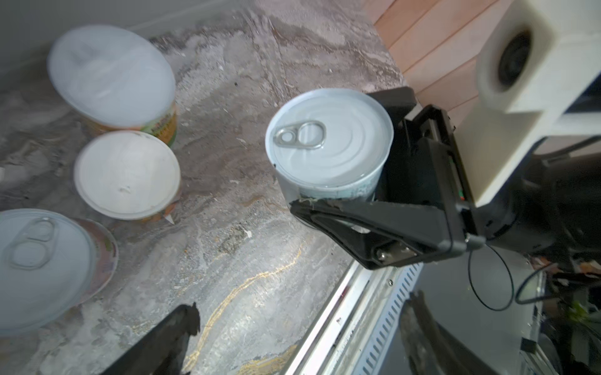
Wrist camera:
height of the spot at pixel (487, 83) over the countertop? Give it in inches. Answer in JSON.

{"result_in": 9.2}

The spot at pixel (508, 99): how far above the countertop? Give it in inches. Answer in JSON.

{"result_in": 9.5}

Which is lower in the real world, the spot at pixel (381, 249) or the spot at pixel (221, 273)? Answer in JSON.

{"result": "spot at pixel (221, 273)"}

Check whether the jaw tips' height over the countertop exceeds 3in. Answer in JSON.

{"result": true}

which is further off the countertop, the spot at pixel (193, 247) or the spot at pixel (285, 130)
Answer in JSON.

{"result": "spot at pixel (285, 130)"}

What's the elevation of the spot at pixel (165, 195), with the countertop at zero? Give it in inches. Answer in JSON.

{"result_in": 2.9}

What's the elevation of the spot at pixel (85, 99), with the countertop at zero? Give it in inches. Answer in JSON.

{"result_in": 3.4}

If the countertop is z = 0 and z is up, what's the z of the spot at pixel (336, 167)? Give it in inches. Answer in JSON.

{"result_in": 7.0}

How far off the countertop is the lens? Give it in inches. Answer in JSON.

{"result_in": 10.7}

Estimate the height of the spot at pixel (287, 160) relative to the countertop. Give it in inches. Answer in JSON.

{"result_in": 6.4}

